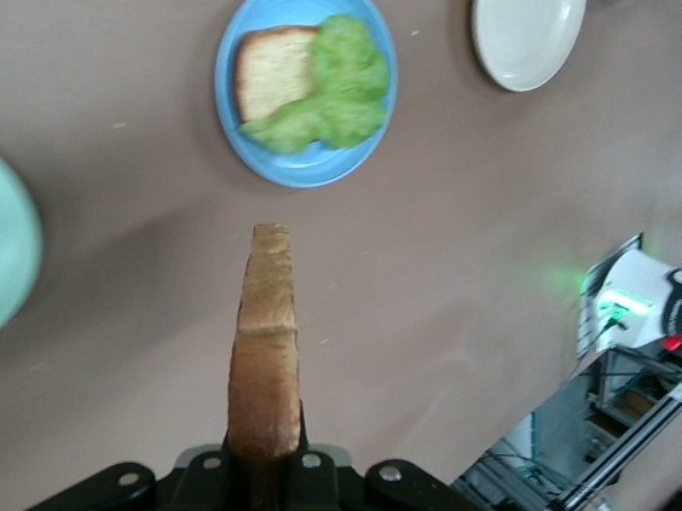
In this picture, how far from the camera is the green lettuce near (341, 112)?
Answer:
47.6 centimetres
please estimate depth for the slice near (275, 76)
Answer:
44.1 centimetres
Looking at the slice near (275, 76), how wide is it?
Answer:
7.5 centimetres
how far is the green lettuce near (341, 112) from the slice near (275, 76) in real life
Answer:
7.8 centimetres
